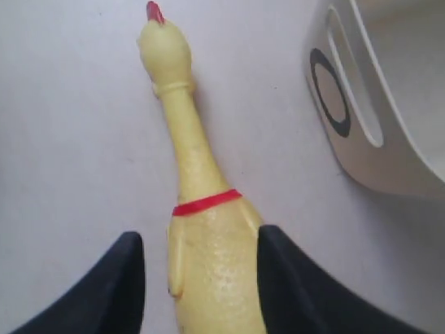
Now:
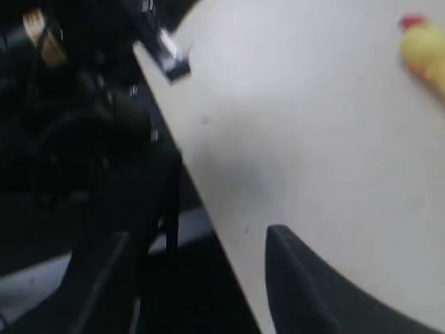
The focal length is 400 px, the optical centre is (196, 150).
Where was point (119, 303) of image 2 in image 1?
on the gripper
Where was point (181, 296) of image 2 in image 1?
out of view
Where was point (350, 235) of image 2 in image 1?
[33, 271]
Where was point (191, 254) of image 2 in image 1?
out of view
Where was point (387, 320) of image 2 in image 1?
on the gripper
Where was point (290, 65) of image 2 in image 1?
[14, 35]
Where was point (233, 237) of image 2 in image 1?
out of view
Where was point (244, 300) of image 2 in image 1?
out of view
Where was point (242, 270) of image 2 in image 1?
out of view
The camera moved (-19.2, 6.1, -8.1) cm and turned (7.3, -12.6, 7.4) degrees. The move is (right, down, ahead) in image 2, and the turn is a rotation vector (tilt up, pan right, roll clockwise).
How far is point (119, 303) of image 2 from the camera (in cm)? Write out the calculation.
Match in image 1: it moves with the camera, so can't triangulate
Depth by eye ~ 10.4 cm
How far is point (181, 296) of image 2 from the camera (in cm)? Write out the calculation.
Match in image 1: out of view, so can't triangulate
Depth by eye ~ 43.8 cm
